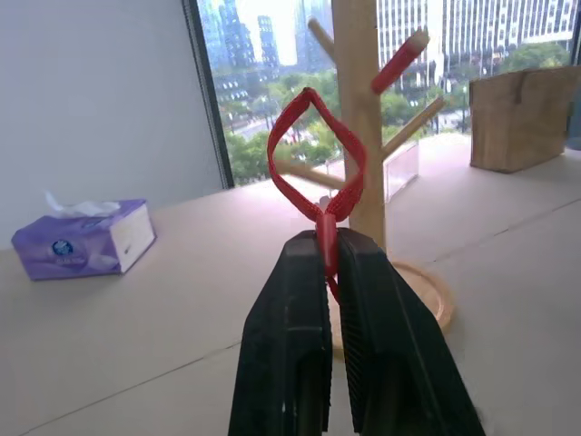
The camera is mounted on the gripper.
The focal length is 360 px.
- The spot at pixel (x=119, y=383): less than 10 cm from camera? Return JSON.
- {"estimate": false}
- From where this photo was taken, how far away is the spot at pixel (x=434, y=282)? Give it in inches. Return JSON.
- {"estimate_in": 12}
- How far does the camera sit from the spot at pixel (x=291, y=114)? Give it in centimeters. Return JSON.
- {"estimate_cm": 12}
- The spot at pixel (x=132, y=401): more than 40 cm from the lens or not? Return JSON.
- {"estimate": false}
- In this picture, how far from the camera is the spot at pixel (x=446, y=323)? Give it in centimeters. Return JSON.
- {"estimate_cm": 26}
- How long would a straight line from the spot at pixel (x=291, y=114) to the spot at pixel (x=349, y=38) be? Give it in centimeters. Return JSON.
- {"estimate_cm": 12}
